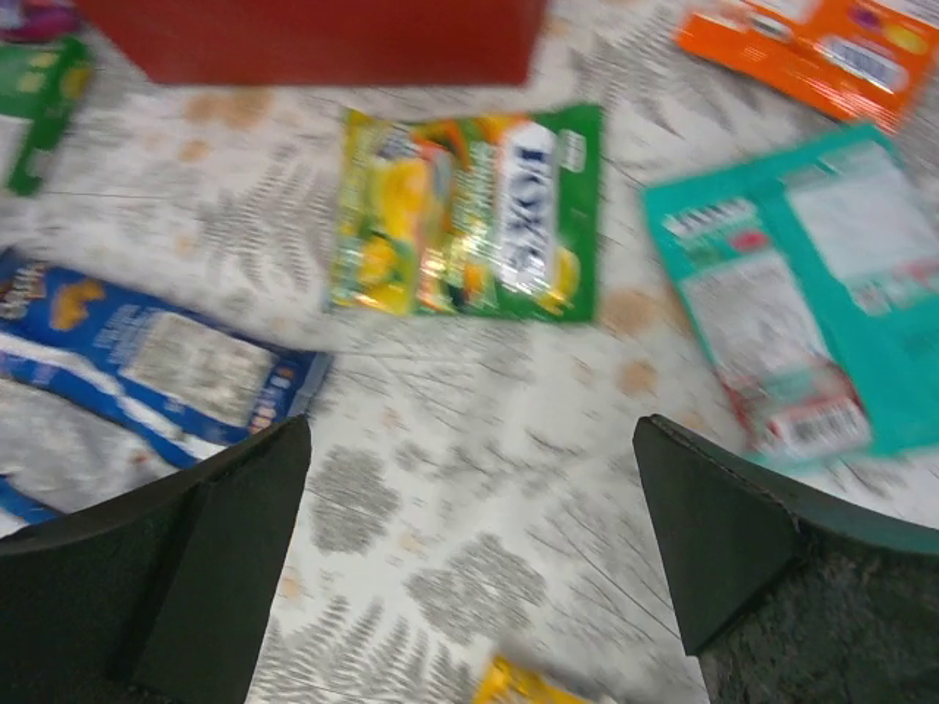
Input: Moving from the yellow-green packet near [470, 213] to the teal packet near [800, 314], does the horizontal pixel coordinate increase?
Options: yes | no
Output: yes
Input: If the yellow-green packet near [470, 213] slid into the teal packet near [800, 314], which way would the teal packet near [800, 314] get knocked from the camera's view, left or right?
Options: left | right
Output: right
